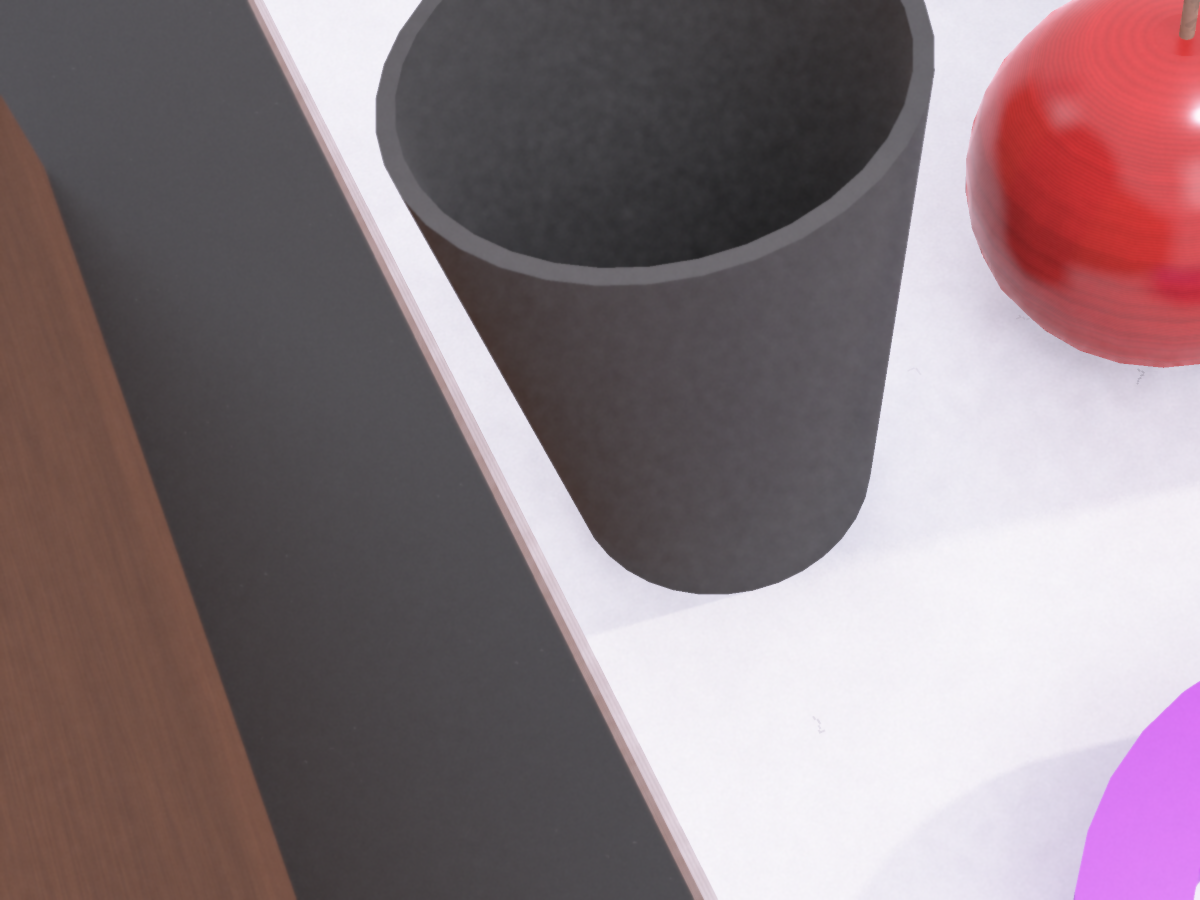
Of the pair the spot at (436,251) and the spot at (1092,78), the one farther out is the spot at (1092,78).
Along the camera's viewing axis, the cup located at (662,163) is 311 millimetres out.
The camera is separated from the spot at (244,792) by 1227 millimetres.
Going straight from the cup located at (662,163) to the spot at (629,505) covers 64 millimetres.
The spot at (504,654) and the spot at (624,529) differ in depth, and the closer of them is the spot at (624,529).
Behind the spot at (629,505), at a greater camera distance, sits the spot at (466,613), by 1059 millimetres.
The vector from the spot at (466,613) to the spot at (504,654) has a length of 50 millimetres.
